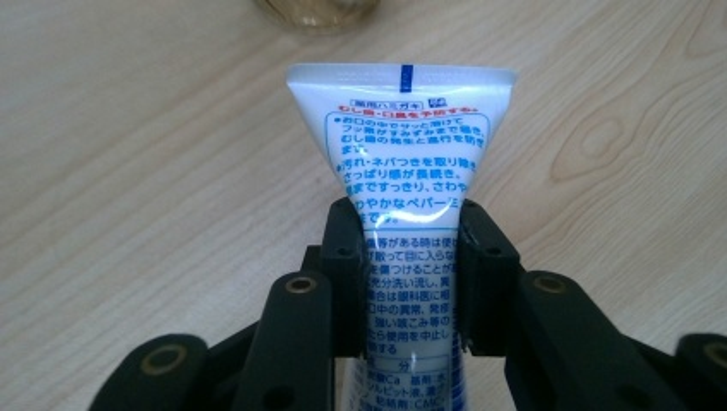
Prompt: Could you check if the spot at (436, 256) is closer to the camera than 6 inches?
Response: Yes

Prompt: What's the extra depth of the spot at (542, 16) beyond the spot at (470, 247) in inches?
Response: 3.9 inches

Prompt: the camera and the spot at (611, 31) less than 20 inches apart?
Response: Yes

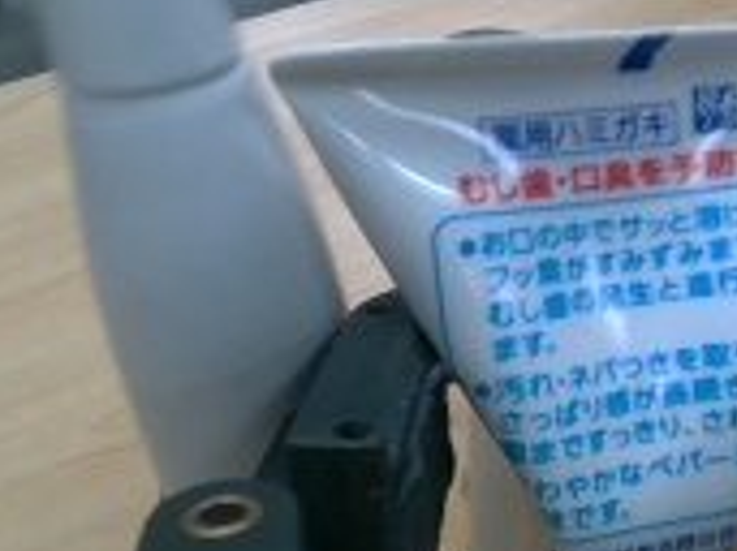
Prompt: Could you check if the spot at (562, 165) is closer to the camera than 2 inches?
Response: No

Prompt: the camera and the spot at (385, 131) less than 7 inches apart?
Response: Yes

